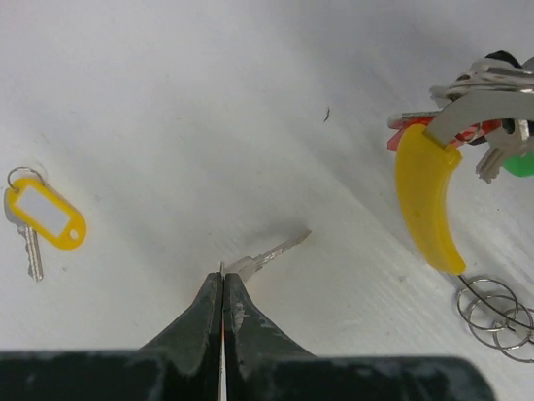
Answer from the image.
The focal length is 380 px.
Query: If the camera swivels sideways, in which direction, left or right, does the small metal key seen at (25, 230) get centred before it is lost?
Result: Left
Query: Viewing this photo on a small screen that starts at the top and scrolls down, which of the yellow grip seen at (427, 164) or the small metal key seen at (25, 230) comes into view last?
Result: The small metal key
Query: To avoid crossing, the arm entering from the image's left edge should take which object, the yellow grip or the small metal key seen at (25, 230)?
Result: The small metal key
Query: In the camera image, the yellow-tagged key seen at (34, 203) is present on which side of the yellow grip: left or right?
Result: Left
